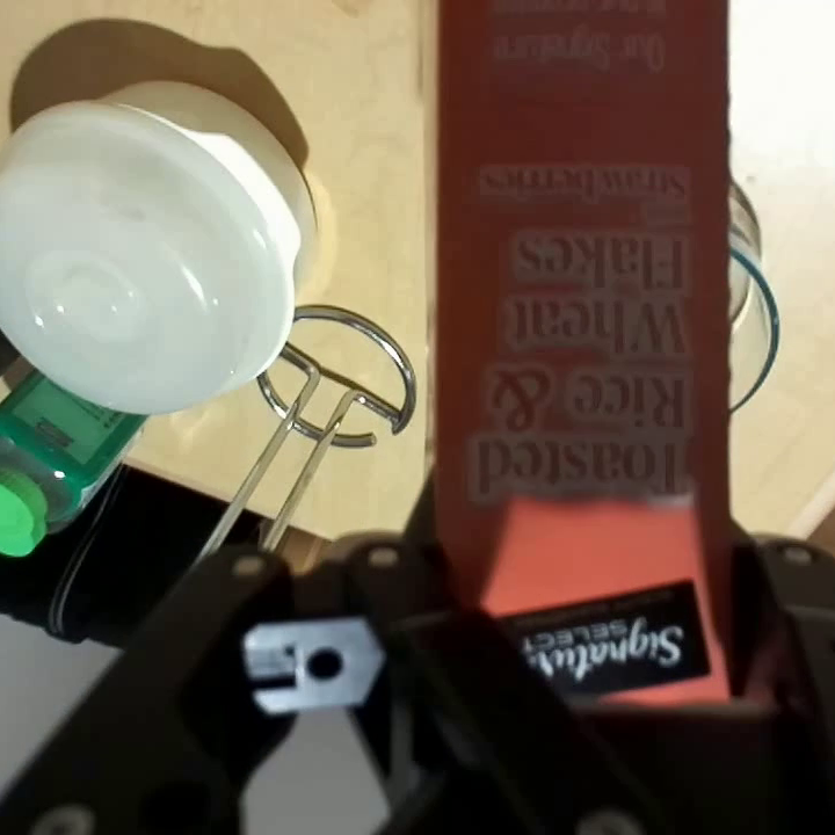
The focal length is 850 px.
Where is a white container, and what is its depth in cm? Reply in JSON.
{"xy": [142, 236], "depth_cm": 47.5}
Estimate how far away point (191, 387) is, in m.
0.536
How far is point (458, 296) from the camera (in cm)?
12.7
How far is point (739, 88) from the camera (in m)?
0.467
